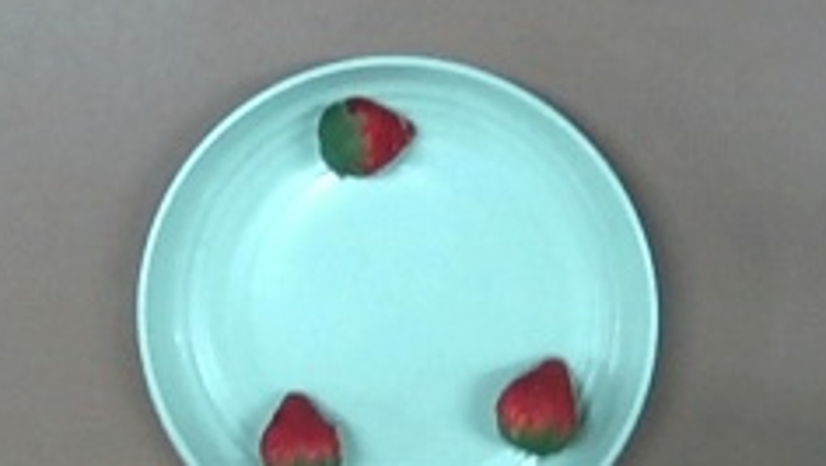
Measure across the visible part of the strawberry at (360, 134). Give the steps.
Actual size ≈ 3.5 cm
Edge pixels: (320, 134), (411, 134)
Size in the image = 411 - 320 = 91 px
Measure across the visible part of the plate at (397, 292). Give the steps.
Actual size ≈ 19.9 cm
Edge pixels: (138, 315), (656, 315)
Size in the image = 656 - 138 = 518 px
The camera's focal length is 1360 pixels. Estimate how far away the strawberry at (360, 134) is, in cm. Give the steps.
Distance = focal length * actual size / size in the image = 1360 * 3.5 / 91 = 52.3 cm
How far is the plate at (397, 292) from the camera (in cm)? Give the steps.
Distance = focal length * actual size / size in the image = 1360 * 19.9 / 518 = 52.2 cm
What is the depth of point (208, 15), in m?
0.542
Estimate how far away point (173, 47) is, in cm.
54.5
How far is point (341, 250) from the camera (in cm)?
53.9
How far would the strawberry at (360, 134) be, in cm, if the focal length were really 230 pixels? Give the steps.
Distance = focal length * actual size / size in the image = 230 * 3.5 / 91 = 8.8 cm
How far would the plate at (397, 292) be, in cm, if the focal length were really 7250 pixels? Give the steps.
Distance = focal length * actual size / size in the image = 7250 * 19.9 / 518 = 278.5 cm
